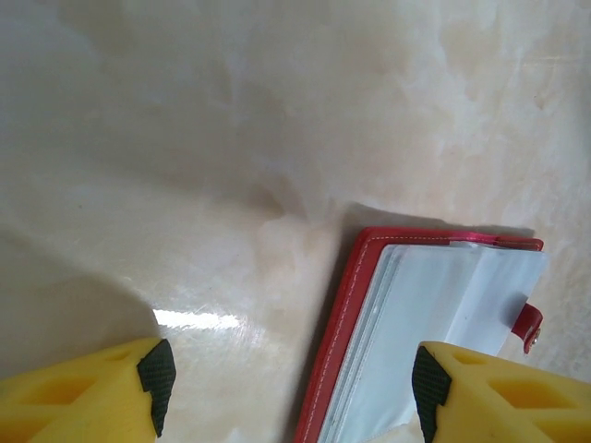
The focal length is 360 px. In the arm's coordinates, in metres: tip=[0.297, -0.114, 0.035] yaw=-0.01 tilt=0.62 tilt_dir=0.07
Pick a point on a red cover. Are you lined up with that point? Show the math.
Red cover: pixel (372, 240)
Spot straight below the gripper: (247, 311)
Offset right in the picture ~ 0.041 m
Offset up in the picture ~ 0.016 m
Picture right, in the arm's axes = (cos(yaw), sin(yaw)) = (cos(-0.01), sin(-0.01)) = (1.000, -0.010)
Picture up, in the arm's axes = (-sin(yaw), cos(yaw)) = (0.010, 1.000)
Move = offset right * picture right + offset up * picture up = 0.041 * (1.000, -0.010) + 0.016 * (0.010, 1.000) = (0.041, 0.016) m
New position = tip + move = (0.297, -0.114) + (0.041, 0.016) = (0.338, -0.098) m
Distance to move = sqrt(0.041**2 + 0.016**2) = 0.044 m
Lined up (within 0.02 m)? 0.044 >= 0.02, so no
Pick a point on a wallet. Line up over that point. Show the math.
Wallet: pixel (456, 288)
Spot straight below the gripper: (247, 311)
Offset right in the picture ~ 0.095 m
Offset up in the picture ~ -0.020 m (measured parallel to the ground, though from here the point appears above the landing spot)
Picture right, in the arm's axes = (cos(yaw), sin(yaw)) = (cos(-0.01), sin(-0.01)) = (1.000, -0.010)
Picture up, in the arm's axes = (-sin(yaw), cos(yaw)) = (0.010, 1.000)
Move = offset right * picture right + offset up * picture up = 0.095 * (1.000, -0.010) + (-0.020) * (0.010, 1.000) = (0.095, -0.021) m
New position = tip + move = (0.297, -0.114) + (0.095, -0.021) = (0.392, -0.135) m
Distance to move = sqrt(0.095**2 + (-0.021)**2) = 0.097 m
Lined up to begin with (within 0.02 m)? 0.097 >= 0.02, so no
